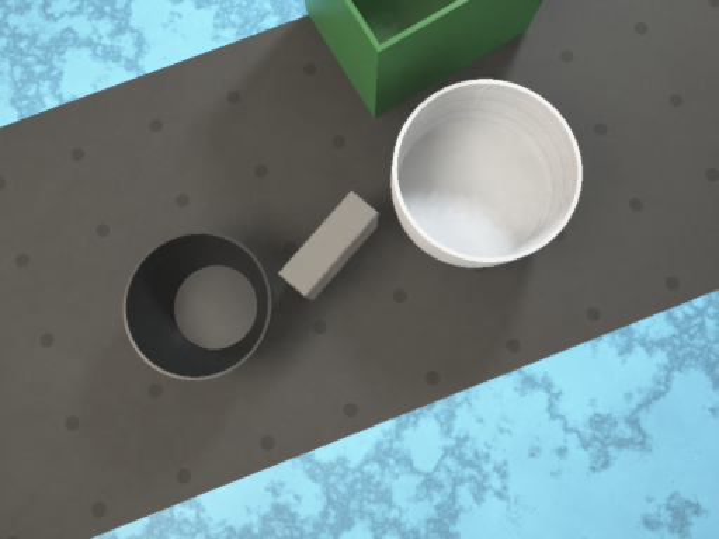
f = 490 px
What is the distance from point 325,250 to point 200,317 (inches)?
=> 3.7 in
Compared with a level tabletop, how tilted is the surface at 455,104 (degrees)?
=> 87 deg
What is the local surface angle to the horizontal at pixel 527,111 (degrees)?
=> 88 deg
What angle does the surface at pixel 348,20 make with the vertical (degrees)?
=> 1 deg
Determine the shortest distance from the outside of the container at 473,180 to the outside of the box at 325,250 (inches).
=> 0.5 in
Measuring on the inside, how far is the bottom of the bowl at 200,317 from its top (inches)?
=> 1.3 in
